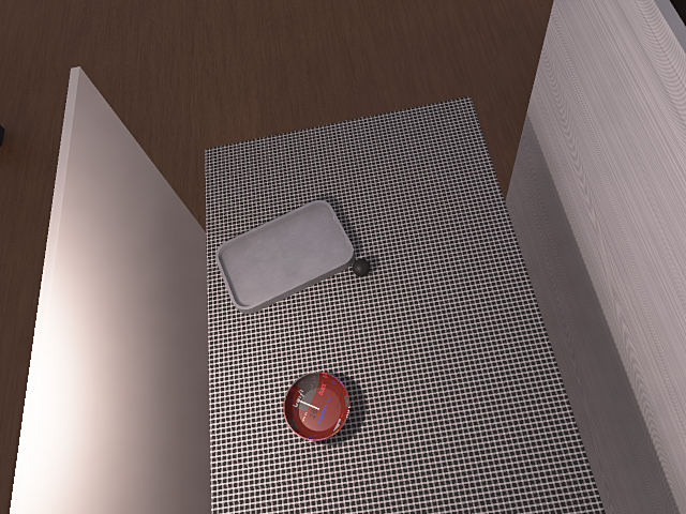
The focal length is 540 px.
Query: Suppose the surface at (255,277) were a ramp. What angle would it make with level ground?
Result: 0 deg
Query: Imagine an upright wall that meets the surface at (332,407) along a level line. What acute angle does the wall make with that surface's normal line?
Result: 0 deg
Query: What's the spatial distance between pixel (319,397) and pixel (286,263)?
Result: 313 mm
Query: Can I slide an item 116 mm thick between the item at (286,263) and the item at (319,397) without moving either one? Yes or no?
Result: yes
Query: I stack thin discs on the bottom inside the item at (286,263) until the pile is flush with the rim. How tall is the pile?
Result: 20 mm
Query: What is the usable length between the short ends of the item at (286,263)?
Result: 278 mm
